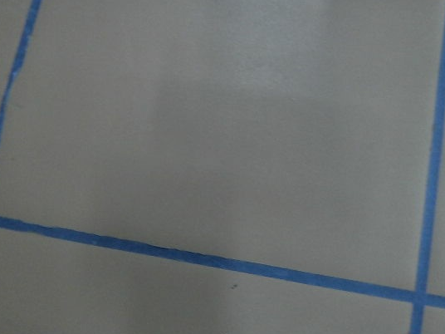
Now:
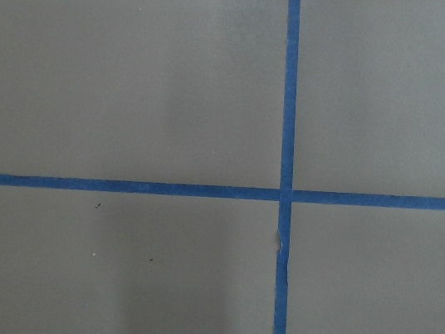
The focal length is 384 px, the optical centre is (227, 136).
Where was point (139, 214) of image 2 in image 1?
[275, 300]
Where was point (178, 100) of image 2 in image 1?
[321, 192]
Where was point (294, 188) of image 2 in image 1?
[427, 291]
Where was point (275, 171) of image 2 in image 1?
[410, 273]
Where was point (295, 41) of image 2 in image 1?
[436, 150]
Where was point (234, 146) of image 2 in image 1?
[373, 243]
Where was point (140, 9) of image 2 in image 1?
[291, 99]
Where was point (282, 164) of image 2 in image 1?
[418, 267]
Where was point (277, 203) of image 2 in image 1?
[411, 304]
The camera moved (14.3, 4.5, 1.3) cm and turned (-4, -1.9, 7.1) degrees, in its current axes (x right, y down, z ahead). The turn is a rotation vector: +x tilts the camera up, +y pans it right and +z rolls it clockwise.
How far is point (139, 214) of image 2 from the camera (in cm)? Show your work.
In image 1: (275, 300)
Lens distortion: small
Without the rotation = (275, 300) rotated by (4, 1.9, -7.1) degrees = (304, 262)
Parallax in x = 304 - 139 = 165 px
Pixels from centre = 304 - 227 = 77 px
Depth = (focal length * move right - pixels from centre * move ahead) / parallax = (384 * 14.3 - 77 * 1.3) / 165 = (5491.2 - 100.1) / 165 = 5391.1 / 165 = 32.7 cm
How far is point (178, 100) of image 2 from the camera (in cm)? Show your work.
In image 1: (321, 192)
Lens distortion: small
Without the rotation = (321, 192) rotated by (4, 1.9, -7.1) degrees = (338, 152)
Parallax in x = 338 - 178 = 160 px
Pixels from centre = 338 - 227 = 111 px
Depth = (focal length * move right - pixels from centre * move ahead) / parallax = (384 * 14.3 - 111 * 1.3) / 160 = (5491.2 - 144.3) / 160 = 5346.9 / 160 = 33.4 cm
